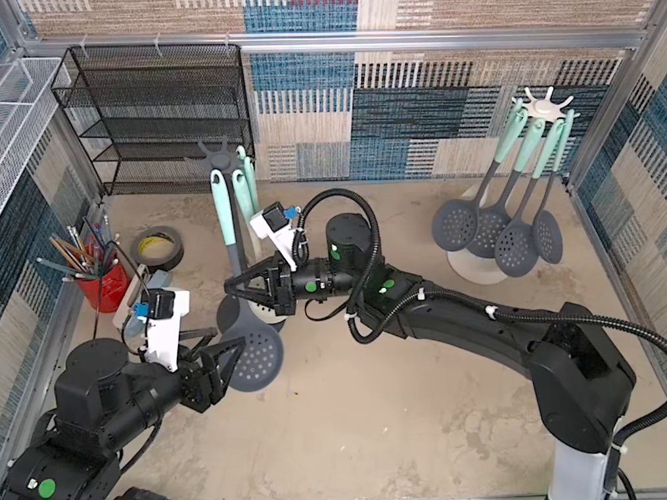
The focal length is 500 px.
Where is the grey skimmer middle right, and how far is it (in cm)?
(490, 219), 95.7 cm
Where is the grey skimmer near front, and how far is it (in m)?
(547, 234), 0.955 m
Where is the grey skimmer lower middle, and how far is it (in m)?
(517, 246), 0.935 m
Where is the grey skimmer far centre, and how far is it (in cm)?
(455, 222), 97.3 cm
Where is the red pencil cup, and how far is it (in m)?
(87, 257), 0.968 m
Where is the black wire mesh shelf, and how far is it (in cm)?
(144, 113), 110.2 cm
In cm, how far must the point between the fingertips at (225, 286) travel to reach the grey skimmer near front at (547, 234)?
62.3
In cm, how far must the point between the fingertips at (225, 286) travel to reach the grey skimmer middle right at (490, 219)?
53.2
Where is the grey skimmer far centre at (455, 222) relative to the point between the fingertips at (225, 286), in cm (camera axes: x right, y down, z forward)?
40.2, -9.7, 25.2
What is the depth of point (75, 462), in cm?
46.9
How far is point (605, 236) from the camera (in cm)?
114.8
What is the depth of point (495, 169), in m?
0.84
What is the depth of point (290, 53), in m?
1.00
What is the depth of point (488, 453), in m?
0.83
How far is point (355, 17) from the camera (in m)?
0.94
